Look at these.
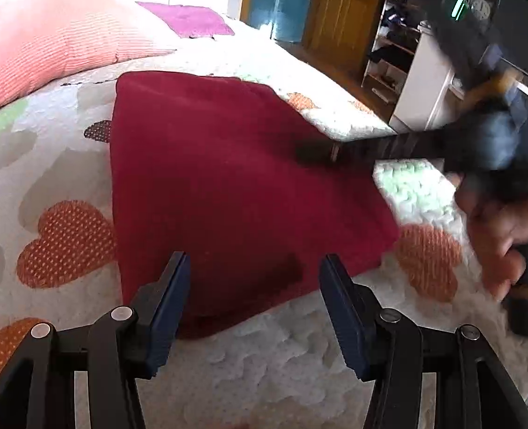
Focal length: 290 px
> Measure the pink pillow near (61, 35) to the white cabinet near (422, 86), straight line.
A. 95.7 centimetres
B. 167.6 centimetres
B
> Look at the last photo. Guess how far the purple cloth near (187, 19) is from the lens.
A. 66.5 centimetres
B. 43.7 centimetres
A
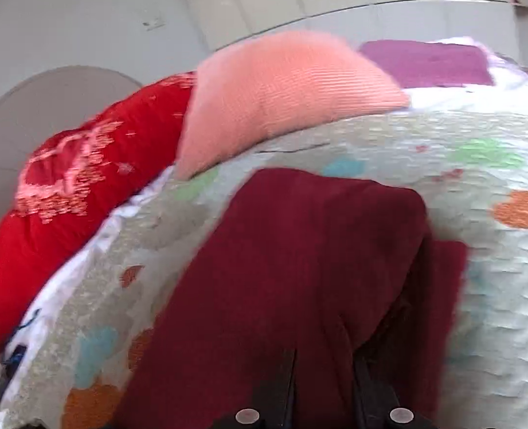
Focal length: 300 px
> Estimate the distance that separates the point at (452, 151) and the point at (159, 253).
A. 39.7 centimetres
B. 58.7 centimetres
A
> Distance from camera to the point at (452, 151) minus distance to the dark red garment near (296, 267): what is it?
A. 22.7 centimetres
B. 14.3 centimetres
B
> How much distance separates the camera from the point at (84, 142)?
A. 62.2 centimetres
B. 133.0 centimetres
A
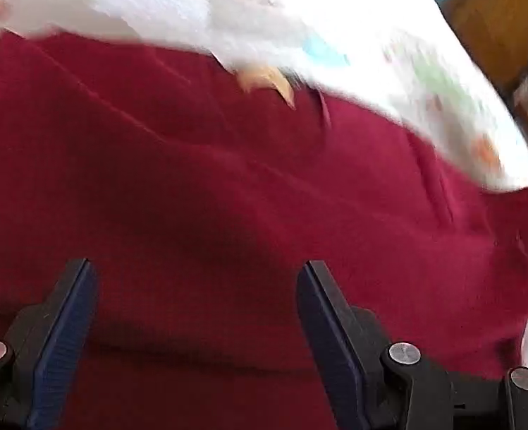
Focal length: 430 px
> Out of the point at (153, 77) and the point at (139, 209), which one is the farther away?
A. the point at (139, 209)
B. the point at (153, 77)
B
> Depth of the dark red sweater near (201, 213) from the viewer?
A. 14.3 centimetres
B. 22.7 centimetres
B
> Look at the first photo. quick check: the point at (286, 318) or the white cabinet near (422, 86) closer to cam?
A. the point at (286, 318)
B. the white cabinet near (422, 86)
A
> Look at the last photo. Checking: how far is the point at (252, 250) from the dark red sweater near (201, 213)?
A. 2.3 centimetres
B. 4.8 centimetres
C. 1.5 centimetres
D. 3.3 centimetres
D
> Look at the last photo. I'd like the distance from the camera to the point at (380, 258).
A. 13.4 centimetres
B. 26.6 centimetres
B
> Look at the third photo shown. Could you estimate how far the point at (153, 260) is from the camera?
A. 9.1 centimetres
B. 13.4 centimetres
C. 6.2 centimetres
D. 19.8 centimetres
D
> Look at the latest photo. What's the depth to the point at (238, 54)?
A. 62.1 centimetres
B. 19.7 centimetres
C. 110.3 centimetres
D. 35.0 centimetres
D
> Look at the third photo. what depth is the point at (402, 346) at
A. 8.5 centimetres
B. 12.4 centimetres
A
